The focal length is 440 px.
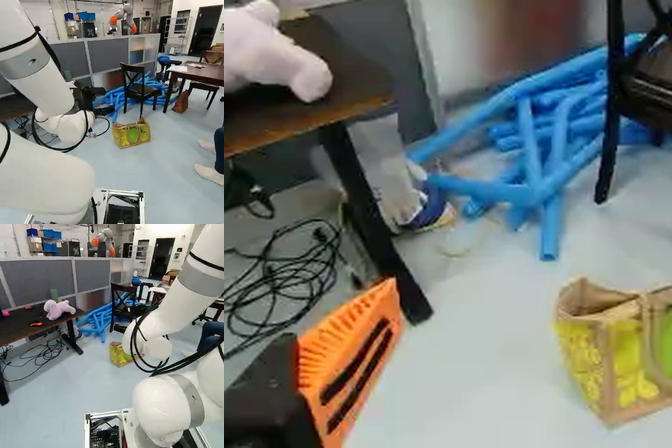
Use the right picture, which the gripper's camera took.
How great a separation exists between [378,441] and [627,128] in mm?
1315

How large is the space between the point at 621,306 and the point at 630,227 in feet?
1.91

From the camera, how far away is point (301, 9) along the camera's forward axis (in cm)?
125.1

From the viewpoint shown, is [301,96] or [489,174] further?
[489,174]

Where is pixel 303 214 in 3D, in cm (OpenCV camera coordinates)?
(-45.0, -3.4, 162.7)

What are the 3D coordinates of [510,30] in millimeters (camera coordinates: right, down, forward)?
(217, -702, 1561)

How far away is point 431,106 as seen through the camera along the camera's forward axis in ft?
5.26

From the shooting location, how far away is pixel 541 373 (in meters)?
1.05

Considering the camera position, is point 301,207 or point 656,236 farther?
point 301,207

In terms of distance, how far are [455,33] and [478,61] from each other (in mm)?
138

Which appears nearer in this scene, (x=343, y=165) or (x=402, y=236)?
(x=343, y=165)

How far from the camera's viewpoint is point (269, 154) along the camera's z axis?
145.6 centimetres

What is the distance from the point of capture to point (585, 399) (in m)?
0.98

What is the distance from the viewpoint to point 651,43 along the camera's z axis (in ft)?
3.15

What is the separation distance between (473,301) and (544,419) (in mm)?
385

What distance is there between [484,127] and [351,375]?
1.62 metres

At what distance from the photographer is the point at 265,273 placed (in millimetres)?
1492

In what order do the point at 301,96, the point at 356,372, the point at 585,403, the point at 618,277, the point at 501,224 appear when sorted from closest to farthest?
the point at 356,372
the point at 301,96
the point at 585,403
the point at 618,277
the point at 501,224

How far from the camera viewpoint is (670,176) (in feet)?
4.87

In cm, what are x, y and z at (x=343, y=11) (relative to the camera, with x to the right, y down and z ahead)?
(-27.7, -58.9, 131.5)

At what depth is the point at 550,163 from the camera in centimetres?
144.0

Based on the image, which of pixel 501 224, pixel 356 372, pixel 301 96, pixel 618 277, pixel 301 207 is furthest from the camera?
pixel 301 207

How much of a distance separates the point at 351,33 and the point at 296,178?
481 millimetres
